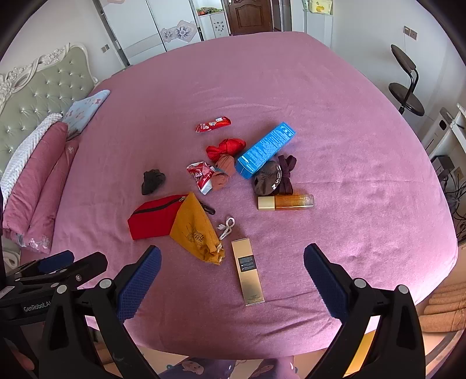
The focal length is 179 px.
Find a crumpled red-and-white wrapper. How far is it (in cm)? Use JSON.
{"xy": [202, 176], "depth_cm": 43.8}
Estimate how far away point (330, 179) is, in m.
0.384
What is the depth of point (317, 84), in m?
0.555
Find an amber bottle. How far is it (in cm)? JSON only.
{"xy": [286, 201], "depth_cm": 35.9}
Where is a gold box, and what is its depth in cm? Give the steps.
Pixel: (248, 271)
Edges: (237, 274), (257, 269)
Apparent span = √((257 − 237)² + (274 − 269)²) = 21 px
True span ≈ 3.6 cm
Distance = focal length × true span ÷ apparent span = 179 × 3.6 ÷ 21 = 30.7 cm
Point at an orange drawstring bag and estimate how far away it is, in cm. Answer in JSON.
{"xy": [195, 230], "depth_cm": 32.8}
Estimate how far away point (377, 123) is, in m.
0.430
